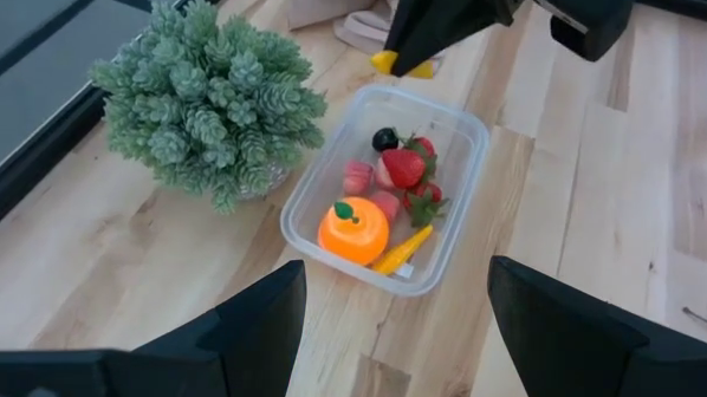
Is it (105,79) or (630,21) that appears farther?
(630,21)

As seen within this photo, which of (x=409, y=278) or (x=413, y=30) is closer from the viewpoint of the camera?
(x=413, y=30)

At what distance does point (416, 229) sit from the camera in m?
0.33

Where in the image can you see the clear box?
[387, 190]

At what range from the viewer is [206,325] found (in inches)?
2.64

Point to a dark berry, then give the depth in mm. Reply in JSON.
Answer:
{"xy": [386, 141], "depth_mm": 355}

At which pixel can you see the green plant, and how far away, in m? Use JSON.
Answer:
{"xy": [206, 97], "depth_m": 0.243}

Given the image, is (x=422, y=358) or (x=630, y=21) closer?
(x=422, y=358)

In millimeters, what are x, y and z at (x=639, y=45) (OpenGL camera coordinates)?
(357, 192, -472)

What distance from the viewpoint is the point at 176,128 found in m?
0.24

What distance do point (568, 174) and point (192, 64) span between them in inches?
13.46

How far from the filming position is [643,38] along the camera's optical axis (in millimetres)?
480

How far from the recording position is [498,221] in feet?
1.12

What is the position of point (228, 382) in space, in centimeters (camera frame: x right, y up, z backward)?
(-2.0, -2.9, -5.9)

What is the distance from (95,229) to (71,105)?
0.428 ft

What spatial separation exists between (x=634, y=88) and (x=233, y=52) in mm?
442

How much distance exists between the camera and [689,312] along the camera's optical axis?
30.5 cm

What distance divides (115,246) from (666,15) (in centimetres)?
70.1

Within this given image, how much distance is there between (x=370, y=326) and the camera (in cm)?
29.2

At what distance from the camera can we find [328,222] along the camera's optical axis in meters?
0.29
